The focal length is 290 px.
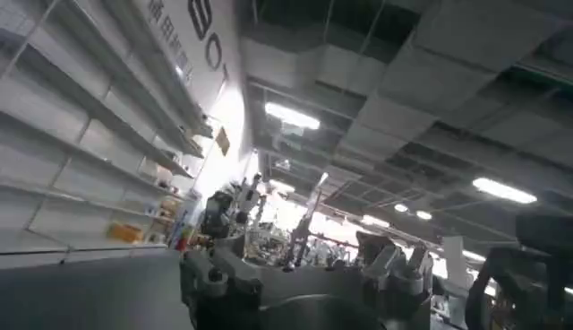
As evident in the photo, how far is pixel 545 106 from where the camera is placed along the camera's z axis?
3.214 metres

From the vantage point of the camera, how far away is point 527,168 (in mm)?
4127
